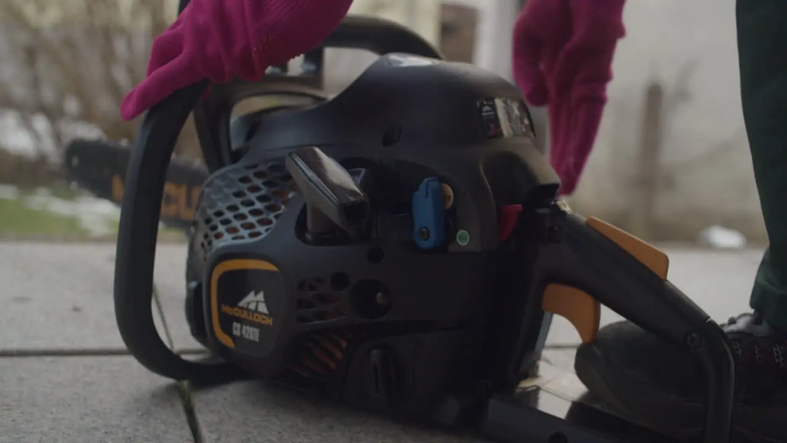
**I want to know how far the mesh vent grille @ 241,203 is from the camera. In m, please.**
0.819 metres.

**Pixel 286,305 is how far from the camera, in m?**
0.775 metres.

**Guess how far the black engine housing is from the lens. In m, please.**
0.752 metres.

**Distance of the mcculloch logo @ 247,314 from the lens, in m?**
0.803 metres.

